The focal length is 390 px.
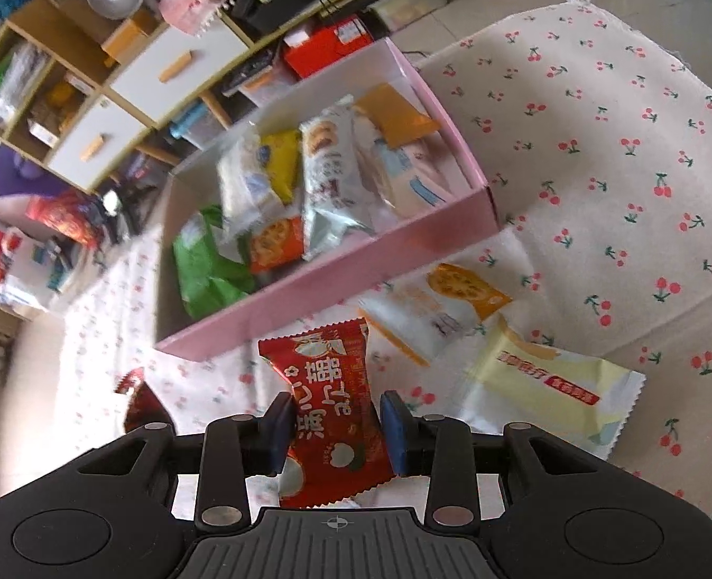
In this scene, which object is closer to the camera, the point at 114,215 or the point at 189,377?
the point at 189,377

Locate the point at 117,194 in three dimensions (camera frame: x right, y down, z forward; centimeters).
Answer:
(-77.2, -32.0, 109.4)

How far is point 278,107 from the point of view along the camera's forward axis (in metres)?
0.32

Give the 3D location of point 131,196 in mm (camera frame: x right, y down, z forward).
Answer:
(-761, -325, 1169)

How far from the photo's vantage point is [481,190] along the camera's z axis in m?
0.19

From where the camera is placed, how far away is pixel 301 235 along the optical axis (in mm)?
277

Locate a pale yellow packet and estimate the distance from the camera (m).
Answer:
(548, 395), 0.163 m

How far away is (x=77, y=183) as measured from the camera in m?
1.06

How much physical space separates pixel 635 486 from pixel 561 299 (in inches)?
5.87

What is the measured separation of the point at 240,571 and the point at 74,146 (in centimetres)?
132.3

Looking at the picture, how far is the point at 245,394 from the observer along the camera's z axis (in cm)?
26.1

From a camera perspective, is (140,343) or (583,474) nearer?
(583,474)

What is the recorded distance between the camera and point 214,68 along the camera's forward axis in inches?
34.83

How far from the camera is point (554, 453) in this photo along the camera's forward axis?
72 mm

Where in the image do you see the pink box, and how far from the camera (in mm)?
[284,311], 253 mm

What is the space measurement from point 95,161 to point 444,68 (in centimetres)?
116.9

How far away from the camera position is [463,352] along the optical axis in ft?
0.66

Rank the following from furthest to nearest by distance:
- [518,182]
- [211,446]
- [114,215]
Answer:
[114,215] → [518,182] → [211,446]

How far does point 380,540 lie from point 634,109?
285 mm
